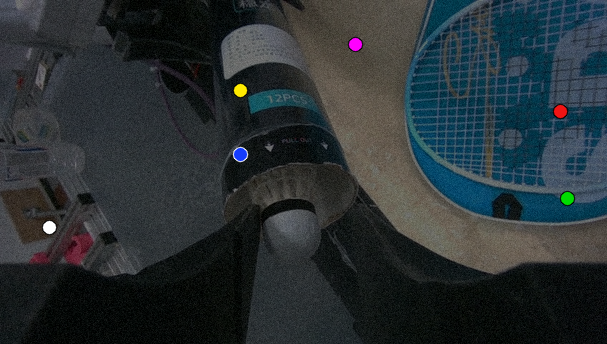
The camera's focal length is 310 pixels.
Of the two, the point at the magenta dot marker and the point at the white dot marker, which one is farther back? point at the white dot marker
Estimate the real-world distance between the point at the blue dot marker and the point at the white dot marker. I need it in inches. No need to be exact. 108
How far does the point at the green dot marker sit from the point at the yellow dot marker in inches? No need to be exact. 12
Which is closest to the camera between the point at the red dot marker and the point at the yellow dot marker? point at the yellow dot marker
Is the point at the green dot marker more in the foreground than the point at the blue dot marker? nope
